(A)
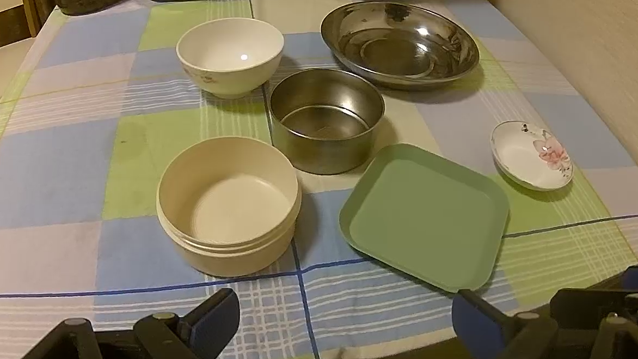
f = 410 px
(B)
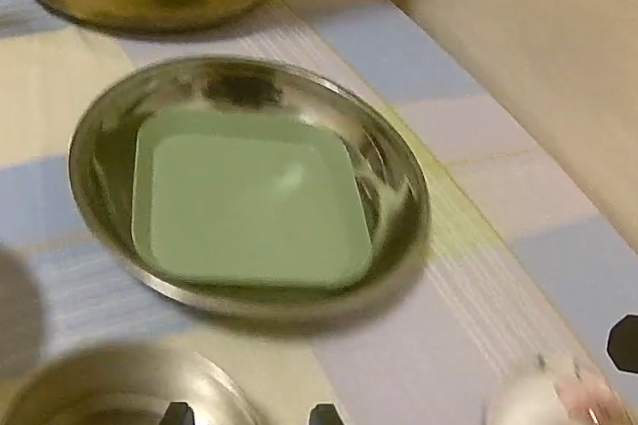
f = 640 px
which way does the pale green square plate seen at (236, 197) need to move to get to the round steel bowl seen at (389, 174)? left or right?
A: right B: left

A

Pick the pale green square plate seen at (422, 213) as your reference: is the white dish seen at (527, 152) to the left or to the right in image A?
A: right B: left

A

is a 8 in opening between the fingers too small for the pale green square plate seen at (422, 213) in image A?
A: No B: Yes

A

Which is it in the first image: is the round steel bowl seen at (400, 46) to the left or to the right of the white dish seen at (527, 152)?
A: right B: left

B

